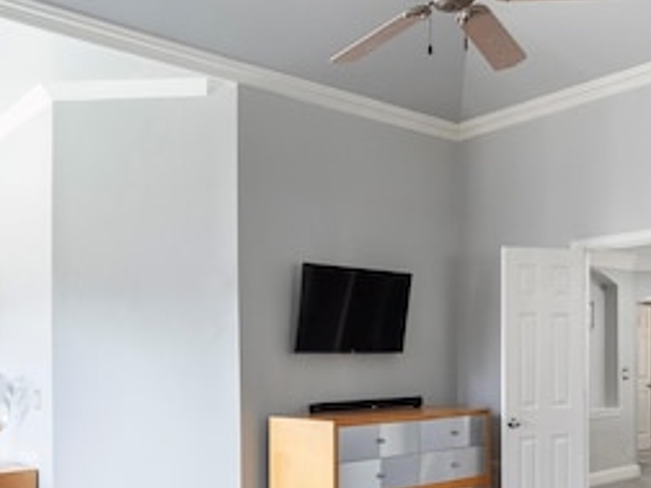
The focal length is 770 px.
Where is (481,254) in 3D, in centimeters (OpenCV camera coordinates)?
(112, 9, 552)

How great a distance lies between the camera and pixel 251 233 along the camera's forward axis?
15.2 ft

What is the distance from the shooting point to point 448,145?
5.73m

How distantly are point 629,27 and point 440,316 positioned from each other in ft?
7.21

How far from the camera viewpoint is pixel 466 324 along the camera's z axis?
5.54m

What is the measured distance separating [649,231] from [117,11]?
126 inches

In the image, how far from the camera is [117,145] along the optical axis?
4.76 meters

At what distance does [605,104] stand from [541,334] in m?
1.47

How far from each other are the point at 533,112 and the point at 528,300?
130cm

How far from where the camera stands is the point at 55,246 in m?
4.65

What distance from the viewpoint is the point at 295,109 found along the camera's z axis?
495cm

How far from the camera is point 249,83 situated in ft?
15.5

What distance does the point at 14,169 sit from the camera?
5.28 metres

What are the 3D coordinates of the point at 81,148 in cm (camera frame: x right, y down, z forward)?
(-144, -54, 476)

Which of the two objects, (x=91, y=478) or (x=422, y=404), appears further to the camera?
(x=422, y=404)

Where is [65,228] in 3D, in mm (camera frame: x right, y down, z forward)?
(-1524, -70, 4670)

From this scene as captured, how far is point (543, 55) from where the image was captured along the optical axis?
15.9 ft

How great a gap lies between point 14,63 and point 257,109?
1.35 meters

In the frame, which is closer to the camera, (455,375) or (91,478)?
(91,478)

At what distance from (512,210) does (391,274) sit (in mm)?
1004
